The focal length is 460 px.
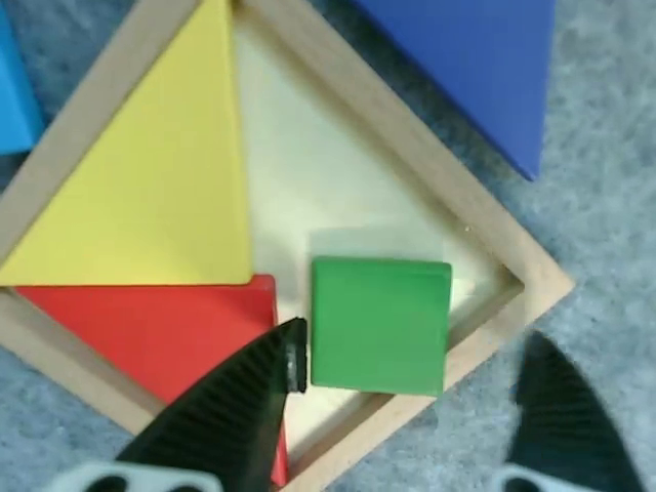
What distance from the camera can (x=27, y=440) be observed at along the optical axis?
148 mm

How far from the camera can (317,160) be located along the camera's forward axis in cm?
11.6

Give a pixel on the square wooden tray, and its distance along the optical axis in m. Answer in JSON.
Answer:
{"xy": [410, 147], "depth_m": 0.109}

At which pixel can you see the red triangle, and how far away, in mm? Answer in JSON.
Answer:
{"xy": [155, 327], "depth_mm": 124}

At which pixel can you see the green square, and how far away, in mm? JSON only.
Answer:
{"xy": [380, 325], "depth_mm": 120}

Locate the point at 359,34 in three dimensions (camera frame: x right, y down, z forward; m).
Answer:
(0.005, -0.050, 0.109)

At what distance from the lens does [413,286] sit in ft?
0.38

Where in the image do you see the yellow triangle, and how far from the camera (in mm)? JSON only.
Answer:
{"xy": [155, 194], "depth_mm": 111}

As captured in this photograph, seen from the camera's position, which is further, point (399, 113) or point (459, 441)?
point (459, 441)

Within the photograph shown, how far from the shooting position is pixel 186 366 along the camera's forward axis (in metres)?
0.13

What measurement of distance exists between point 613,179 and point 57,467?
190mm

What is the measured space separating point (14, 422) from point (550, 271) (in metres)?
0.17

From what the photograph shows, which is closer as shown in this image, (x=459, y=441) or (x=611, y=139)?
(x=611, y=139)

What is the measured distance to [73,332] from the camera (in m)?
0.12

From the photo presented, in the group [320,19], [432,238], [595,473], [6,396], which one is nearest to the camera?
[595,473]

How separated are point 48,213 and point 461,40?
10.5 centimetres

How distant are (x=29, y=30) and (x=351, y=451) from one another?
13.9 cm

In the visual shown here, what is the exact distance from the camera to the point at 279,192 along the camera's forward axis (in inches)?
4.69

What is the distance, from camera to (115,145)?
107 mm

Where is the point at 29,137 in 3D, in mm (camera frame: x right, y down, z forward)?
(-73, -26, 109)

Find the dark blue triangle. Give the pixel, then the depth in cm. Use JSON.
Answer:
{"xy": [470, 60], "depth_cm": 10.3}

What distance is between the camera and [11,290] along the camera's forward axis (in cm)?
12.5
